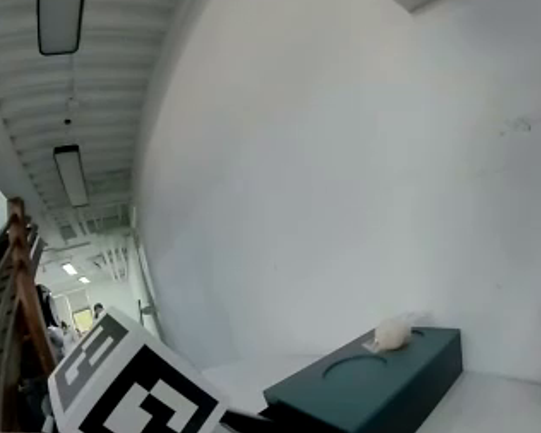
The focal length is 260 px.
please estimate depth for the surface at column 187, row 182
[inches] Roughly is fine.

48 inches

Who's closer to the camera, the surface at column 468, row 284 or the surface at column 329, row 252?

the surface at column 468, row 284

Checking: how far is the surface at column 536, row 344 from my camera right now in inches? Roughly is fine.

7 inches

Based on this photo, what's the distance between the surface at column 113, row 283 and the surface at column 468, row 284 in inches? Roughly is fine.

202 inches

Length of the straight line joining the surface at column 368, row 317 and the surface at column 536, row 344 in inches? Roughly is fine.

11 inches

